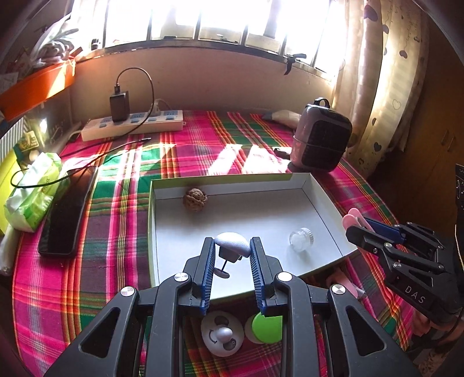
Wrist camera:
<question>To pick up the walnut, how wide is it across?</question>
<answer>27mm</answer>
<question>What's the depth to the white shallow box located at (266,207)?</question>
<answer>250mm</answer>
<question>I need to know which is nearer the camera, the walnut or the power strip located at (171,119).</question>
<answer>The walnut</answer>
